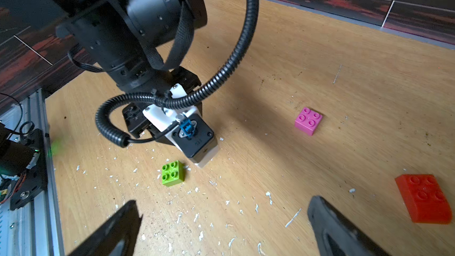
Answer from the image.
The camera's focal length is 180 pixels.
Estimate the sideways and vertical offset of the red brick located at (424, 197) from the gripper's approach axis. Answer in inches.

9.2 inches right, 3.6 inches down

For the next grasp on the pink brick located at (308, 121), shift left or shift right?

right

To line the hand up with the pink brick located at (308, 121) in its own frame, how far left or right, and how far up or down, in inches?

5.6 inches right, 2.5 inches down

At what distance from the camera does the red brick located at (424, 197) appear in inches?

~8.0 inches

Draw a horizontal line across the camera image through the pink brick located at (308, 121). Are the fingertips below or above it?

below

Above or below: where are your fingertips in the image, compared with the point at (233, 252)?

above

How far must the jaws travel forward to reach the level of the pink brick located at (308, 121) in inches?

~7.4 inches

